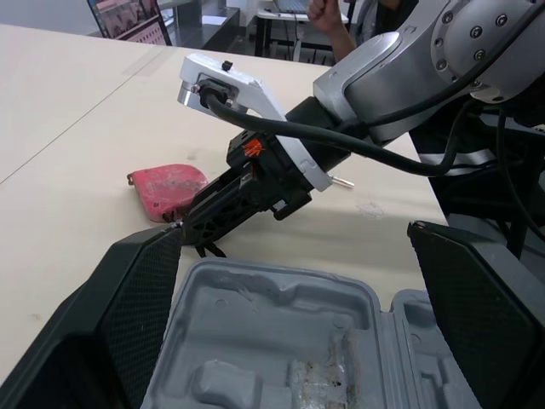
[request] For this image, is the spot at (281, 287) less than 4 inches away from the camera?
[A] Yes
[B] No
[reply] [B] No
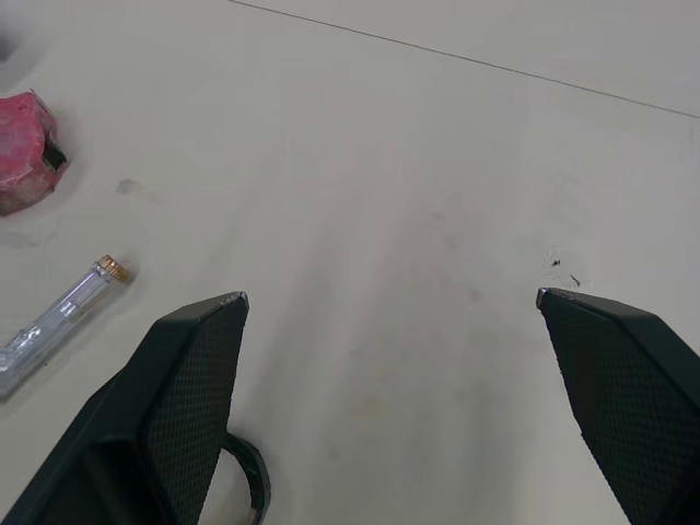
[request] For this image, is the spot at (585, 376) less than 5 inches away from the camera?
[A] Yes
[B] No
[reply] [A] Yes
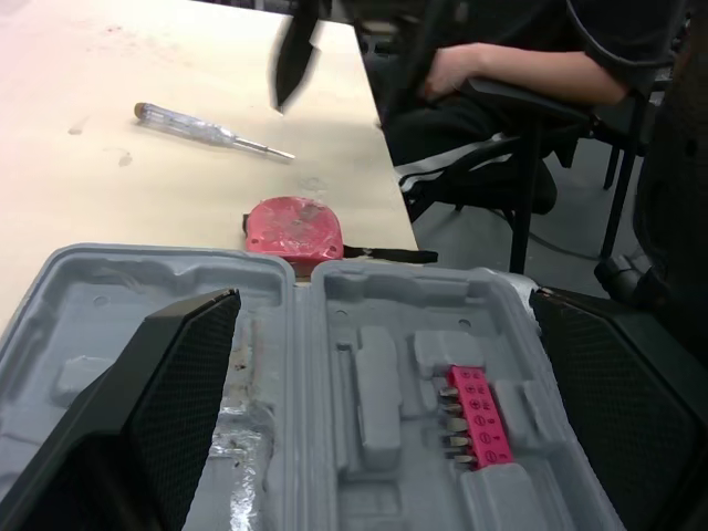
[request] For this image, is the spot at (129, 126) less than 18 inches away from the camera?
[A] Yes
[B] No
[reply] [A] Yes
